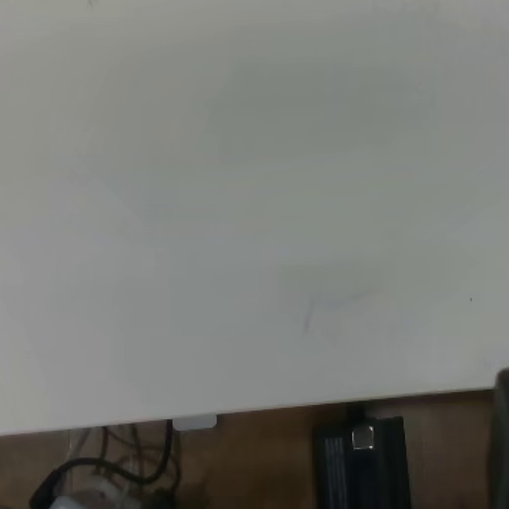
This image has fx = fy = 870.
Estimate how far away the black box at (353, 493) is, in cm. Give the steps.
Physical span ≈ 12.8 cm
Opposite edges: (317, 497), (410, 489)
Apparent span = √((410 − 317)² + (497 − 489)²) = 93 px
Distance = focal length × physical span ÷ apparent span = 870 × 12.8 ÷ 93 = 119.7 cm
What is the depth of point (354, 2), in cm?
42.9
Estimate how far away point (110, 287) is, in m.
0.40
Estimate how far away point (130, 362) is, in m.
0.40
